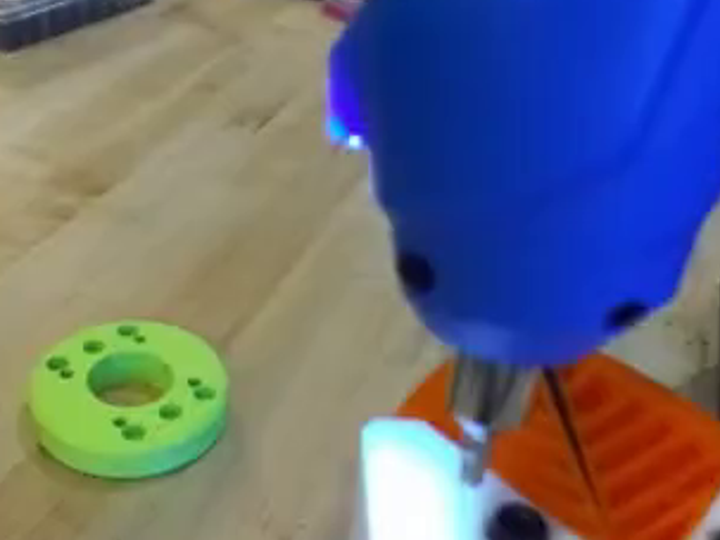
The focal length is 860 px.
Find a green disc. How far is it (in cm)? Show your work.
Pixel: (127, 384)
Endpoints: (29, 399), (226, 399)
Apparent size = 226 - 29 = 197 px
Real size ≈ 8.4 cm
Depth = focal length · real size / apparent size = 860 · 8.4 / 197 = 36.7 cm
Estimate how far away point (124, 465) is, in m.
0.36
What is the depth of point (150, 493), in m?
0.36
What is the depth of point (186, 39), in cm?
77.5
